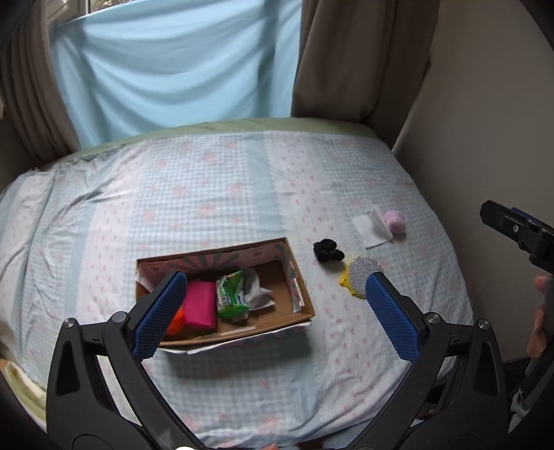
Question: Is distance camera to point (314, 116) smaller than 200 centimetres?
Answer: yes

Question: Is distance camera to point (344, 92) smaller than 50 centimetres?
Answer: no

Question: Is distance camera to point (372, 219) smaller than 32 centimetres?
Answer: no

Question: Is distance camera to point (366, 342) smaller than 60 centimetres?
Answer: yes

